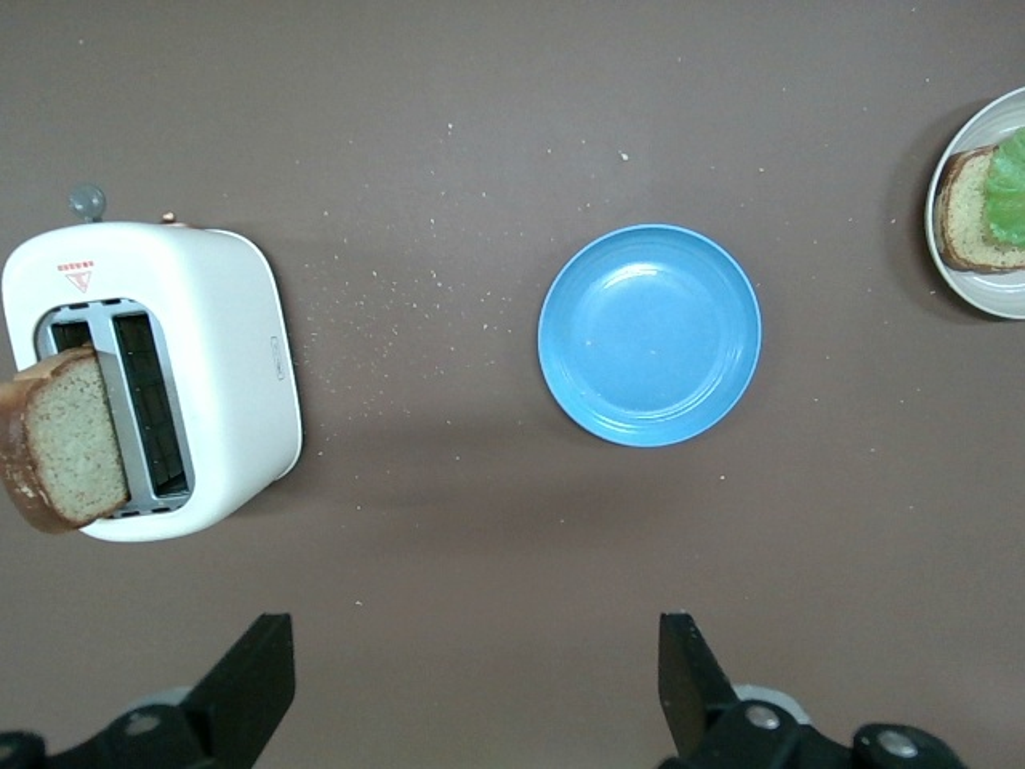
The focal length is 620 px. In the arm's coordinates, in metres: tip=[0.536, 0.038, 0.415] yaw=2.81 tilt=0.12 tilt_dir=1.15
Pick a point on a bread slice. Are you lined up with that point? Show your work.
Bread slice: at (61, 465)
Spot straight below the gripper: (511, 366)
Offset right in the picture ≈ -0.270 m
Offset up in the picture ≈ -0.019 m
Picture right, in the arm's axes = (cos(yaw), sin(yaw)) = (cos(2.81), sin(2.81)) = (-0.946, 0.326)
Picture up, in the arm's axes = (-sin(yaw), cos(yaw)) = (-0.326, -0.946)
Move = offset right × picture right + offset up × picture up = -0.270 × (-0.946, 0.326) + (-0.019) × (-0.326, -0.946) = (0.262, -0.070) m
New position = tip + move = (0.536, 0.038) + (0.262, -0.070) = (0.798, -0.032) m
Length of the move = √(0.262² + (-0.070)²) = 0.271 m
Lined up (within 0.02 m)? 0.271 ≥ 0.02, so no
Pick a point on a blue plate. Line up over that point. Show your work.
Blue plate: at (649, 332)
Spot straight below the gripper: (511, 366)
Offset right in the picture ≈ 0.126 m
Offset up in the picture ≈ 0.030 m
Picture right, in the arm's axes = (cos(yaw), sin(yaw)) = (cos(2.81), sin(2.81)) = (-0.946, 0.326)
Picture up, in the arm's axes = (-sin(yaw), cos(yaw)) = (-0.326, -0.946)
Move = offset right × picture right + offset up × picture up = 0.126 × (-0.946, 0.326) + 0.030 × (-0.326, -0.946) = (-0.129, 0.013) m
New position = tip + move = (0.536, 0.038) + (-0.129, 0.013) = (0.407, 0.051) m
Length of the move = √((-0.129)² + 0.013²) = 0.130 m
Lined up already (within 0.02 m)? 0.130 ≥ 0.02, so no
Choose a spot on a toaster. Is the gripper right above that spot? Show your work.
Toaster: at (176, 305)
Spot straight below the gripper: (511, 366)
Offset right in the picture ≈ -0.216 m
Offset up in the picture ≈ 0.073 m
Picture right, in the arm's axes = (cos(yaw), sin(yaw)) = (cos(2.81), sin(2.81)) = (-0.946, 0.326)
Picture up, in the arm's axes = (-sin(yaw), cos(yaw)) = (-0.326, -0.946)
Move = offset right × picture right + offset up × picture up = -0.216 × (-0.946, 0.326) + 0.073 × (-0.326, -0.946) = (0.181, -0.139) m
New position = tip + move = (0.536, 0.038) + (0.181, -0.139) = (0.717, -0.101) m
Length of the move = √(0.181² + (-0.139)²) = 0.228 m
Lined up (within 0.02 m)? 0.228 ≥ 0.02, so no
